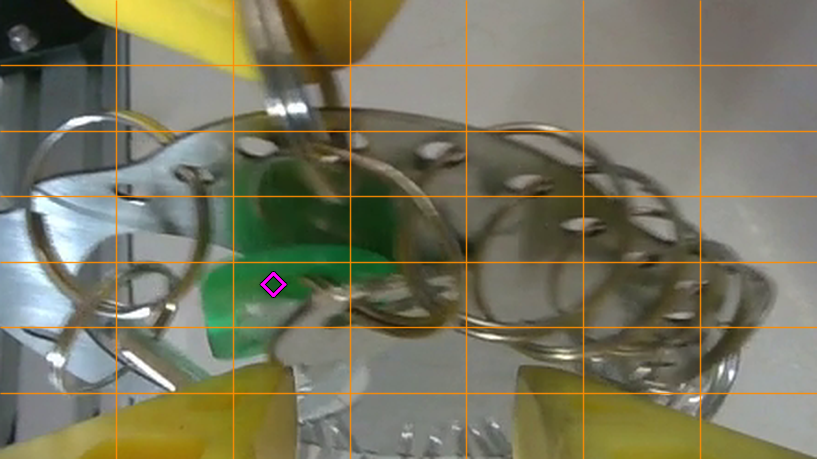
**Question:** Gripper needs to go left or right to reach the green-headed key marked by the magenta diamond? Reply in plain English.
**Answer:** My answer: left.

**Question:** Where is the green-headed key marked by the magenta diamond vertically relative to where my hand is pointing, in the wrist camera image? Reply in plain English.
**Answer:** Just 0.7 in up.

